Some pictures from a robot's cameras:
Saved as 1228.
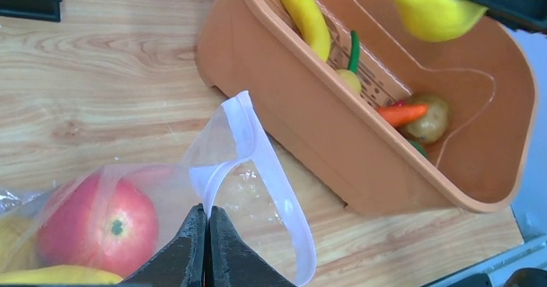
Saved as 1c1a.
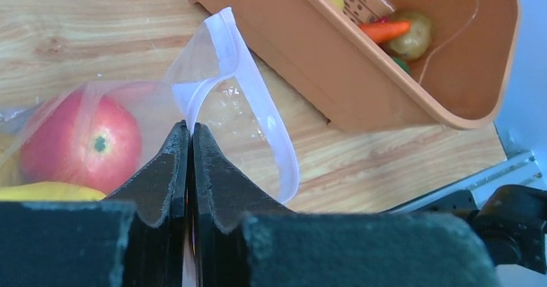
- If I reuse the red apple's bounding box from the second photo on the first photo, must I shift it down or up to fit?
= down
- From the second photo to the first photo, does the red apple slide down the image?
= yes
